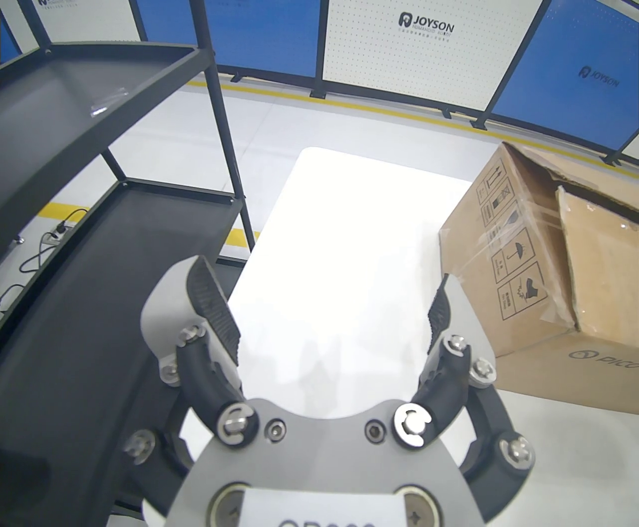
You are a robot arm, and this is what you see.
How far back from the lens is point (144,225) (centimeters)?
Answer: It's roughly 58.2 centimeters from the lens.
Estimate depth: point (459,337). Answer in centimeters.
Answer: It's roughly 8.6 centimeters from the lens.
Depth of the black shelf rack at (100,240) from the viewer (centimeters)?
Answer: It's about 54.6 centimeters away.
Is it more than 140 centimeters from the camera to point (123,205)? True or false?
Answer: False.
